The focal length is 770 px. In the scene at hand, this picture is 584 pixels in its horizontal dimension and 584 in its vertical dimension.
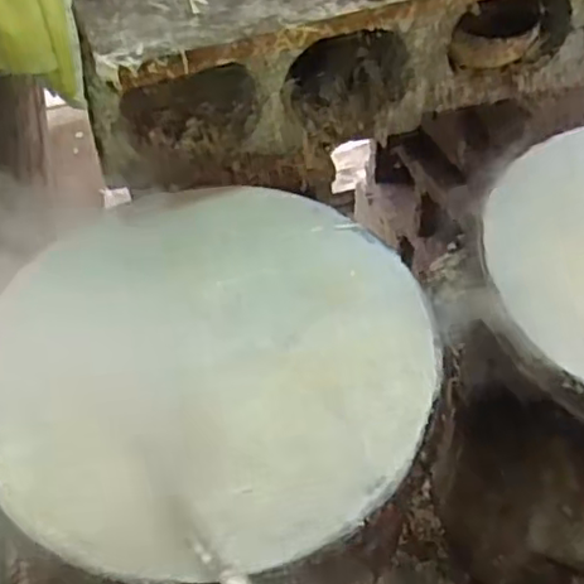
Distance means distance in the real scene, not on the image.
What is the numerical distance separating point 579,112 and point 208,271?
577 mm

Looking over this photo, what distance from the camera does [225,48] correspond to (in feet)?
2.11

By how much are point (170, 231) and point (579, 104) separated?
22.70 inches

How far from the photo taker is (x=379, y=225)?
4.764ft

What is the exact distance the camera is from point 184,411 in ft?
1.90

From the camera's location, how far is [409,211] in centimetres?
135.9

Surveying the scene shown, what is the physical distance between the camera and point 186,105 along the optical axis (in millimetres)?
884

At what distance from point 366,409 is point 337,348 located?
0.186 ft

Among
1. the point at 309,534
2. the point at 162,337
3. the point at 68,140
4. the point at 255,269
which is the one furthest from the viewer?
the point at 68,140

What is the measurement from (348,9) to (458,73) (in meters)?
0.28

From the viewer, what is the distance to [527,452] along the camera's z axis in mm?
766

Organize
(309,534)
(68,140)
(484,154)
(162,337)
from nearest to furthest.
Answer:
1. (309,534)
2. (162,337)
3. (484,154)
4. (68,140)

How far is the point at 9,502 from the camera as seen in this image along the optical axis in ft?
1.85

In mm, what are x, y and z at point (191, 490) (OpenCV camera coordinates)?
(-71, 140, 549)

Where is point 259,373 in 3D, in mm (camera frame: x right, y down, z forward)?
(-26, 64, 608)

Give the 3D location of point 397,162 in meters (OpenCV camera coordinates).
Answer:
(0.183, -0.224, 1.318)

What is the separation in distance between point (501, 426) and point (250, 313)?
0.33 meters

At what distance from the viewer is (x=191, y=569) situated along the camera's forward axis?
530 millimetres

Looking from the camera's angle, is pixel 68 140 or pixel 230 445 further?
pixel 68 140

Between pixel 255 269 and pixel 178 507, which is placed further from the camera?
pixel 255 269

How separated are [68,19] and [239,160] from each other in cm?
24.3

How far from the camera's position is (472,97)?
3.077ft

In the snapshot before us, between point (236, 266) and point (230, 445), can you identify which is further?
point (236, 266)
